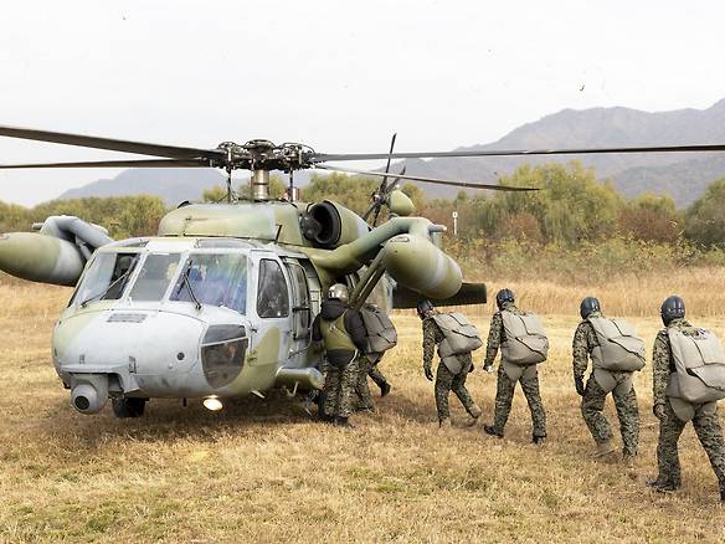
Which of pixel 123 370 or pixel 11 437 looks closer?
pixel 123 370

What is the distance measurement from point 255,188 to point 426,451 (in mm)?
4095

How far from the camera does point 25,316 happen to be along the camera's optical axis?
858 inches

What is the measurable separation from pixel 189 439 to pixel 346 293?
2.48m

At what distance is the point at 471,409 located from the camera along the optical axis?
8966 mm

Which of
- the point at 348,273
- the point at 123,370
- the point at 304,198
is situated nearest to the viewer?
the point at 123,370

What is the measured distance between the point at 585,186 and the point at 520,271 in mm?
22527

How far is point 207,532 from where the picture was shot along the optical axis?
5.34 metres

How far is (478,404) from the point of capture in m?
10.3

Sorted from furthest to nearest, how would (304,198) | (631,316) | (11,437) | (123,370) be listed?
(304,198) → (631,316) → (11,437) → (123,370)

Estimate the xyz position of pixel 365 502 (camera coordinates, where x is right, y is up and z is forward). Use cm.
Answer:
(2, -166, 591)

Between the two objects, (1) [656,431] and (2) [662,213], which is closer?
(1) [656,431]

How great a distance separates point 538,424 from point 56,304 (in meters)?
17.7

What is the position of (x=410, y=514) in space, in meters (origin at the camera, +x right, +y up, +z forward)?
(0.33, -1.68, 5.66)

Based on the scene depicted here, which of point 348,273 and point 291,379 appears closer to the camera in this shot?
point 291,379

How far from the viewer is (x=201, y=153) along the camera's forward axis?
29.3 ft

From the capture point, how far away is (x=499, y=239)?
41689 millimetres

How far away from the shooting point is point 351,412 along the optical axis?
31.2 feet

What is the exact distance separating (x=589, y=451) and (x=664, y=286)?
18121mm

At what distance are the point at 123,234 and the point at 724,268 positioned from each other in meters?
28.1

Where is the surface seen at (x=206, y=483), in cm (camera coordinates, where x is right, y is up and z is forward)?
(-121, -165, 636)

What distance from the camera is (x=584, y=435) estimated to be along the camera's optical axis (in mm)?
8511

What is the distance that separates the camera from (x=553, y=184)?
4883cm
